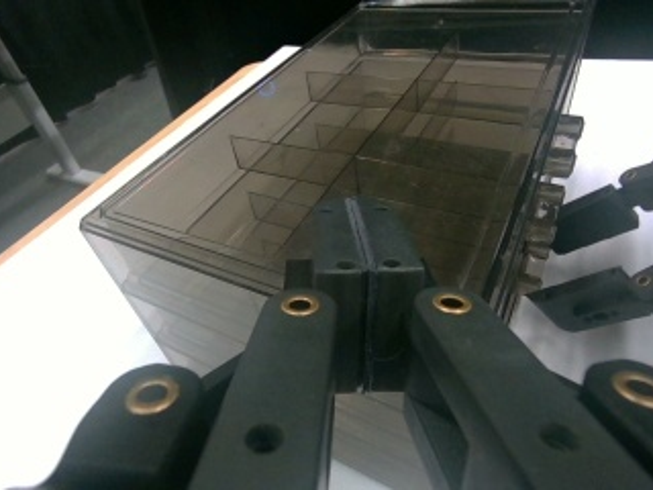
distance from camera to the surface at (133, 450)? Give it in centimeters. 4.8 centimeters.
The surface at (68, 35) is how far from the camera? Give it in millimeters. 2107 millimeters.
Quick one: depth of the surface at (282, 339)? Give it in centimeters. 6.6 centimeters.
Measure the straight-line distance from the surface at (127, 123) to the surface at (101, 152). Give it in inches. 9.9 inches.
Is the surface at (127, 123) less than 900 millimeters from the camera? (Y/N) N.
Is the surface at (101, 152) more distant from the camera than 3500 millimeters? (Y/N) N.
